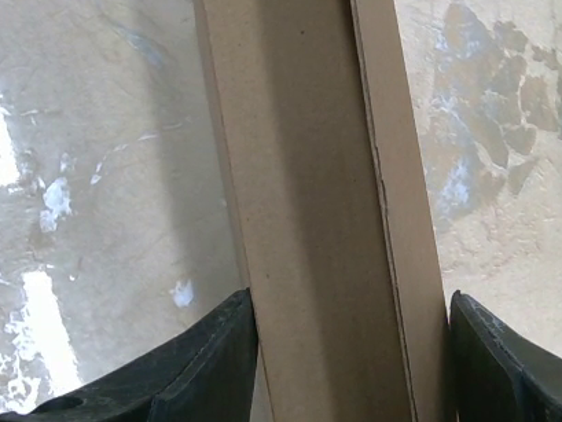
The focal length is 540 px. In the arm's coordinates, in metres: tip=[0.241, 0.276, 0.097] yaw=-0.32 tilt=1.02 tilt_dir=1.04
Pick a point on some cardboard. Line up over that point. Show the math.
Cardboard: pixel (308, 102)
Spot straight below the gripper: (354, 302)
Offset right in the image ≈ -0.017 m
Offset up in the image ≈ 0.049 m
Image right, in the arm's axes = (cos(yaw), sin(yaw)) = (cos(-0.32), sin(-0.32)) = (0.949, -0.315)
Image up, in the arm's axes = (-sin(yaw), cos(yaw)) = (0.315, 0.949)
Move = offset right * image right + offset up * image up = -0.017 * (0.949, -0.315) + 0.049 * (0.315, 0.949) = (-0.001, 0.052) m
Goal = tip + move = (0.241, 0.276) + (-0.001, 0.052) = (0.240, 0.328) m
Length of the move = sqrt((-0.001)^2 + 0.052^2) = 0.052 m
Lined up already (within 0.02 m)? 0.052 >= 0.02, so no
